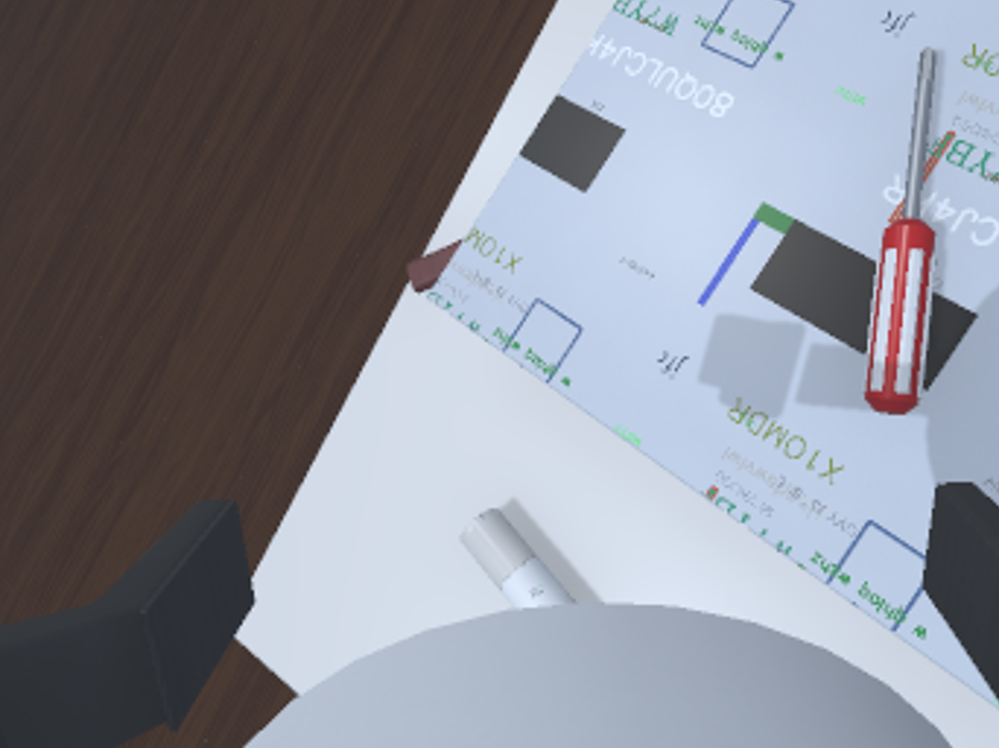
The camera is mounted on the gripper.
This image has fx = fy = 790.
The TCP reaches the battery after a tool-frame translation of 2.9 cm left, 12.0 cm down and 17.0 cm forward.
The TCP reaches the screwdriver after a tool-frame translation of 8.8 cm right, 1.8 cm up and 10.1 cm forward.
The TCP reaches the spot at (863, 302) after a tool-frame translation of 8.3 cm right, 0.7 cm up and 11.6 cm forward.
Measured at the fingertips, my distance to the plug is 27.3 cm.
